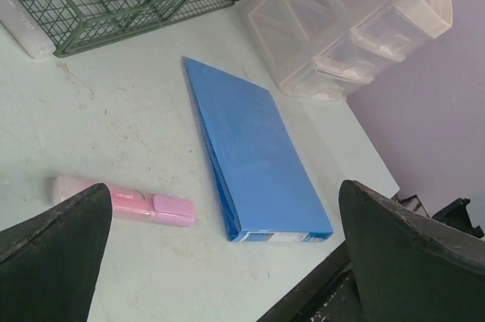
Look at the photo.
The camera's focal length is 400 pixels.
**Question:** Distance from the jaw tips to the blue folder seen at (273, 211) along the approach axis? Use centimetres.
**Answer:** about 12.6 cm

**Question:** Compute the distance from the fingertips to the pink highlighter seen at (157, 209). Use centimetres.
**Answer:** about 17.2 cm

